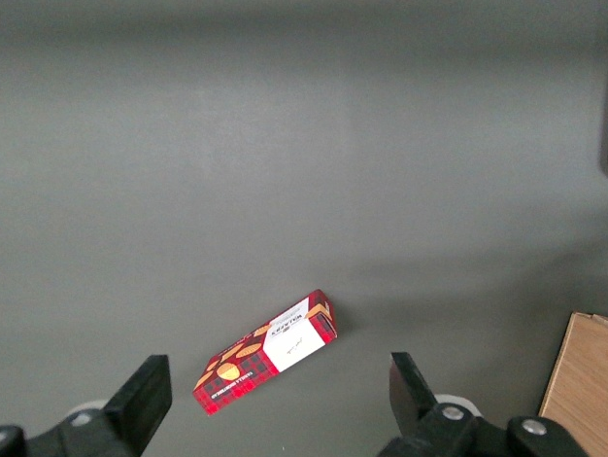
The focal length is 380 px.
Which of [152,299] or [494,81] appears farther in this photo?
[152,299]

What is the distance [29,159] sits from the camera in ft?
1.79

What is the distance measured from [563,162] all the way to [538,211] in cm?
7.5

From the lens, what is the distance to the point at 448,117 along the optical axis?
0.53m

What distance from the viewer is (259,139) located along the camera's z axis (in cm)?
53.5

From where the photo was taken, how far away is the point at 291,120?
531 millimetres

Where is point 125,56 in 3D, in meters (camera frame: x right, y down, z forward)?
(-0.248, -0.238, 0.524)

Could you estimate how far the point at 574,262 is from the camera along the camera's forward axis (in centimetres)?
55.2

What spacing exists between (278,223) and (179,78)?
245mm

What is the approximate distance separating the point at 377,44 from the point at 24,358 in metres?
0.71

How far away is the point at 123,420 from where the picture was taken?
0.10 metres

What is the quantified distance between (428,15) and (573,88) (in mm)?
225

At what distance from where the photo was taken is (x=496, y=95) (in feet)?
1.71

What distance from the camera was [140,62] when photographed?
1.723 ft

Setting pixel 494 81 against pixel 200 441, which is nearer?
pixel 494 81

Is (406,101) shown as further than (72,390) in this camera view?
No

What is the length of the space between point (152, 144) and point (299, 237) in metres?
0.25

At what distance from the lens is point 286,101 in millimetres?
527

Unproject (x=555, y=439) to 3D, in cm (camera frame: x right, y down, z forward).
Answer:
(5.9, 4.9, 8.7)

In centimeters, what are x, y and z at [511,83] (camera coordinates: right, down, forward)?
(28.5, -20.0, 51.8)

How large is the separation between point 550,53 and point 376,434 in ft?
2.03
